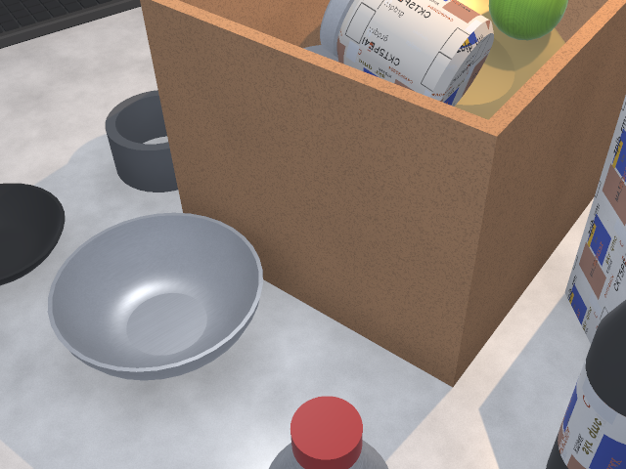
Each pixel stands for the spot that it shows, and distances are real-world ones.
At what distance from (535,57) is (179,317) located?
0.357 m

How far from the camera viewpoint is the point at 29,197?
657mm

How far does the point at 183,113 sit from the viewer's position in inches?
21.38

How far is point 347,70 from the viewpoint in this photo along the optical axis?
424 mm

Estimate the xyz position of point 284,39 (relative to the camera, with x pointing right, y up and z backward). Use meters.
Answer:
(-0.024, 0.161, -0.624)

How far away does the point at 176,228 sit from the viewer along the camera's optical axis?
1.978 feet

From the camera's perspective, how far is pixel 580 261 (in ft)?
1.816

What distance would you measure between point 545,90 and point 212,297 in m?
0.302

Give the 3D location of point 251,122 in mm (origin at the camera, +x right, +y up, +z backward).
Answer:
(-40, 74, -498)

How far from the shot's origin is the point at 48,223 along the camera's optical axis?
2.119 ft

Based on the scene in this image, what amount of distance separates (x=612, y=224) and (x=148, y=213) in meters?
0.387

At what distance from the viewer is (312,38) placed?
65.6cm

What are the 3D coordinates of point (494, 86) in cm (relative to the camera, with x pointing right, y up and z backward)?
(14.5, 11.8, -59.8)

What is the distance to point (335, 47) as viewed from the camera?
521 mm

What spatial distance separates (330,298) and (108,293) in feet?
0.565

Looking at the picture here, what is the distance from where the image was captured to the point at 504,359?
0.547m
